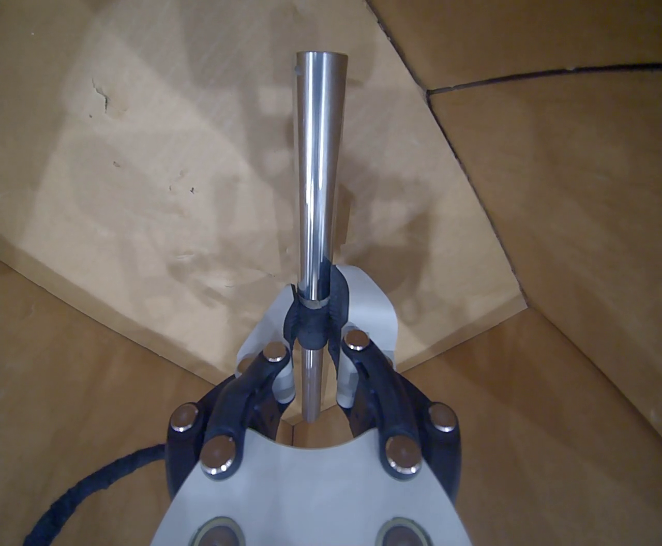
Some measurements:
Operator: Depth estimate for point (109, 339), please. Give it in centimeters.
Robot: 15.3
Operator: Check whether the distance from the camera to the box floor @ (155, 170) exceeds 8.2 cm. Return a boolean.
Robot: True
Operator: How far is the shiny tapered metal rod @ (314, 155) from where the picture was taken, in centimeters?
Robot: 8.2
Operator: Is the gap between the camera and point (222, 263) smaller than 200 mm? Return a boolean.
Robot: True
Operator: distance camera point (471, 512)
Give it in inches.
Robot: 4.7
